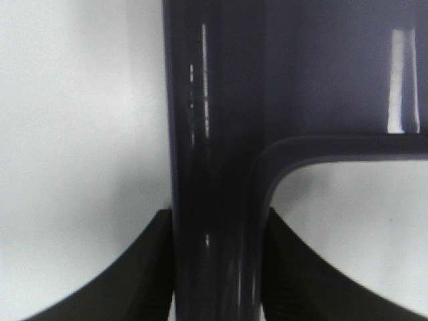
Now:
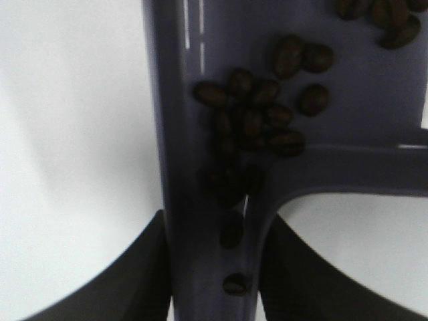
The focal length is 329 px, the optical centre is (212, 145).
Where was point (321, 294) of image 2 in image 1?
on the gripper
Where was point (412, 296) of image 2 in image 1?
out of view
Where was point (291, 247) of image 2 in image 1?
on the gripper
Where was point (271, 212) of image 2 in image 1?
on the gripper
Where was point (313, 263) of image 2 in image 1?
on the gripper
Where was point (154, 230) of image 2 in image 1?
on the gripper
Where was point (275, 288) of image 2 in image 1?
on the gripper
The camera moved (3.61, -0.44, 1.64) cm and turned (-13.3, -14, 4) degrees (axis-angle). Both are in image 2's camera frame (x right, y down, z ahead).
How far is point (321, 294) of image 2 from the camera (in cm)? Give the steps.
Match in image 1: it moves with the camera, so can't triangulate
Depth by eye ≈ 6.8 cm
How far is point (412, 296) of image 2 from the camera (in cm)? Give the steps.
Match in image 1: out of view, so can't triangulate
Depth by eye ≈ 16.1 cm
